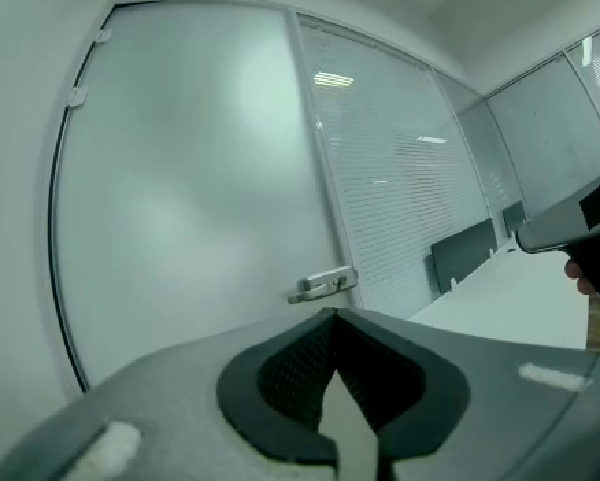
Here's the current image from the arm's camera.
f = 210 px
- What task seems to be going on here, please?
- Apparently opening or closing a door
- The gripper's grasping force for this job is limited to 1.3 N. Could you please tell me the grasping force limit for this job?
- 1.3 N
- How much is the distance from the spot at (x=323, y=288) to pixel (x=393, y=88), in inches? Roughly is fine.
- Roughly 44 in
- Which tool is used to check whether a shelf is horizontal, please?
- A spirit level
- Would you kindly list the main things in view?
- Frosted door, door handle, glass partitions, blinds, white desk, dark dividers, gripper, part of a hand
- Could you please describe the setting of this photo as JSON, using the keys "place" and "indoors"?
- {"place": "office", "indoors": true}
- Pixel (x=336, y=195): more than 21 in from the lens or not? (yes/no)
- Yes
